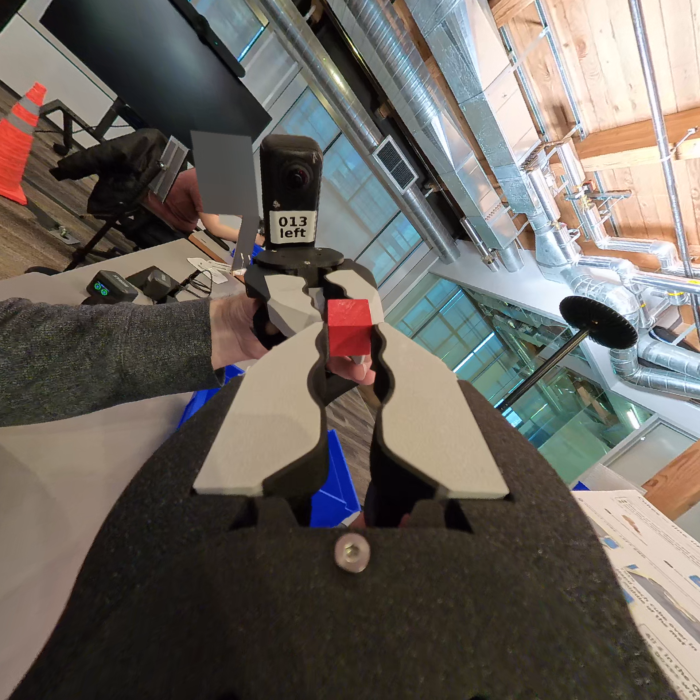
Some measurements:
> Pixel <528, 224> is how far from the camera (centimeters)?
about 373.6 centimeters
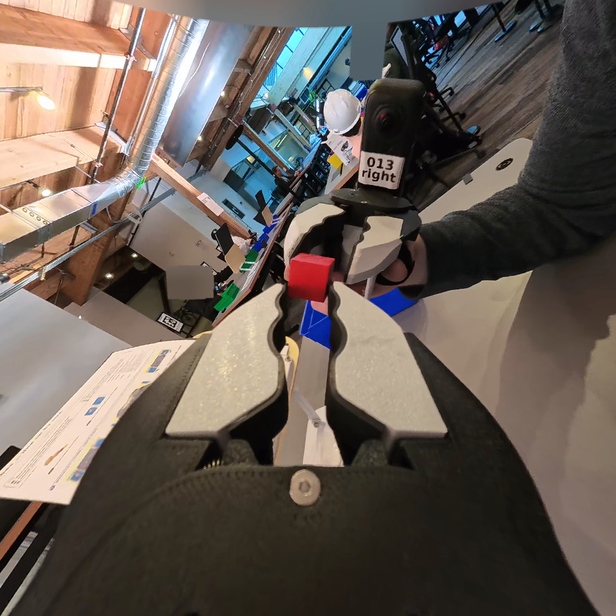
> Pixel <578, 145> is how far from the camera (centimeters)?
about 26.2 centimeters
